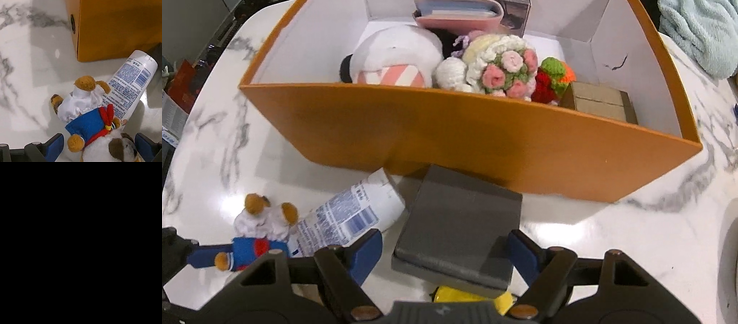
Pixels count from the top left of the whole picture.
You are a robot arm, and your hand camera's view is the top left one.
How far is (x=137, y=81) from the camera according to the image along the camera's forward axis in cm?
16.6

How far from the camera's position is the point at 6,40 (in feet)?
0.74

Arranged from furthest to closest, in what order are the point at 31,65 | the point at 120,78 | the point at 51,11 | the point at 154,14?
1. the point at 51,11
2. the point at 31,65
3. the point at 120,78
4. the point at 154,14

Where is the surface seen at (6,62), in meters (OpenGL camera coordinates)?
(-0.112, 0.030, -0.208)

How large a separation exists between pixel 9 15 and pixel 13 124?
206 millimetres

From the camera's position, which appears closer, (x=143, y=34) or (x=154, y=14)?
(x=154, y=14)

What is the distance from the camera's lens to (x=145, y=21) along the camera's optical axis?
0.480 ft

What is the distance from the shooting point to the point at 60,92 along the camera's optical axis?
0.622ft

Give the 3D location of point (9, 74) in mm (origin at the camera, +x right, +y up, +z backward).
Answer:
(-102, 12, -200)

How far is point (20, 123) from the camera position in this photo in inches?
6.78

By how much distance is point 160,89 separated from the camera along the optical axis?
19.4 cm

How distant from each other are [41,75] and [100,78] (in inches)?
3.03

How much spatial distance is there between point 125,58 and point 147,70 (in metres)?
0.05

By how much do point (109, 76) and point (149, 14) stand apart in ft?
0.32

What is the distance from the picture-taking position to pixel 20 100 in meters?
0.18

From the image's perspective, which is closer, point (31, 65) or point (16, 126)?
point (16, 126)

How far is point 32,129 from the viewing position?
170 mm
